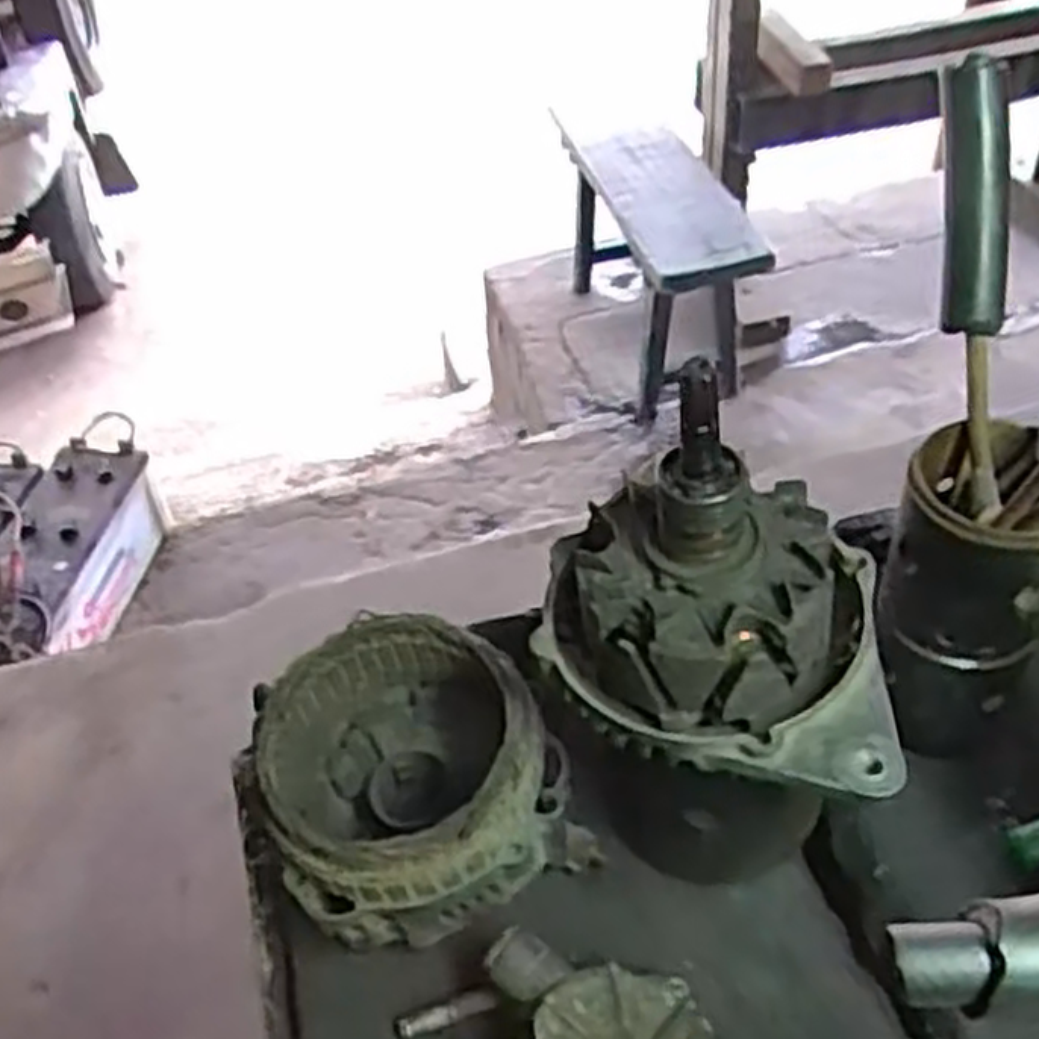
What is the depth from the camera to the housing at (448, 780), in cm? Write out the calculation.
Edges: (332, 634), (471, 922)
True size across the view ≈ 15.6 cm
Size in pixels = √((471 - 332)² + (922 - 634)²) = 320 px
Focal length ≈ 1140 px
Depth = focal length × true size / size in pixels = 1140 × 15.6 / 320 = 55.6 cm
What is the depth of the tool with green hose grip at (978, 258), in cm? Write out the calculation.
Edges: (978, 51), (975, 515)
True size across the view ≈ 21.2 cm
Size in pixels = √((978 - 975)² + (515 - 51)²) = 464 px
Depth = focal length × true size / size in pixels = 1140 × 21.2 / 464 = 52.1 cm
